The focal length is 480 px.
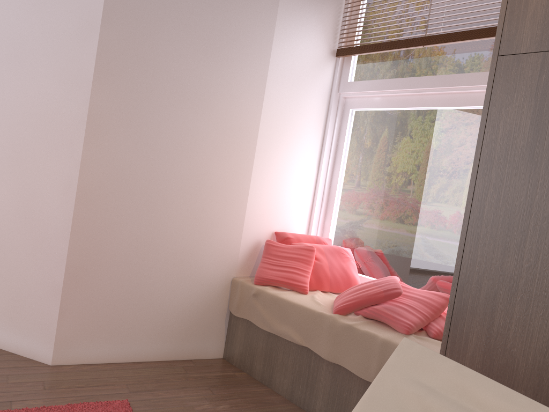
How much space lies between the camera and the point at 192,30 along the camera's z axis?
8.91ft

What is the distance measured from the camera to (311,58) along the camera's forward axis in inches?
126

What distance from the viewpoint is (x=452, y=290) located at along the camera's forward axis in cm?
197

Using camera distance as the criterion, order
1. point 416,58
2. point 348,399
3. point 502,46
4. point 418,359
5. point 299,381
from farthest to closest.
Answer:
point 416,58
point 299,381
point 348,399
point 502,46
point 418,359

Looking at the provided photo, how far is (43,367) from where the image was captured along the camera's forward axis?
8.24 feet

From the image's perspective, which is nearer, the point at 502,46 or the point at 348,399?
the point at 502,46

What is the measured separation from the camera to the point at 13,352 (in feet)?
8.61

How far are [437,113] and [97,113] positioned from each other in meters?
1.97

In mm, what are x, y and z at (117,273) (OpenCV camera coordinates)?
(-878, 377, 2662)

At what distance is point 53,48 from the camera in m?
2.57

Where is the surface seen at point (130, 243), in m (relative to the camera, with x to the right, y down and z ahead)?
(-0.81, 0.21, 2.68)

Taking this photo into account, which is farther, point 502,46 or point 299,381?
point 299,381

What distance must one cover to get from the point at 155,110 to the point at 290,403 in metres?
1.77

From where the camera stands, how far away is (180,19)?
2675 millimetres

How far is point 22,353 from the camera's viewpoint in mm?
2604

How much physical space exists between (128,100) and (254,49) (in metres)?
0.84

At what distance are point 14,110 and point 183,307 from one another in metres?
1.47

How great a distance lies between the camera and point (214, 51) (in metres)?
2.79

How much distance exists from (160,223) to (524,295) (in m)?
1.88

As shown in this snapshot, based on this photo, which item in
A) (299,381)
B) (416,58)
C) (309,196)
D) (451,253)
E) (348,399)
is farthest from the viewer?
(309,196)

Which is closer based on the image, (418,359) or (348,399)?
(418,359)

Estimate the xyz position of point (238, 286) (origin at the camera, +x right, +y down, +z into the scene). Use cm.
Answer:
(-22, 50, 295)

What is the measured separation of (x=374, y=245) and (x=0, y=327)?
7.47 feet
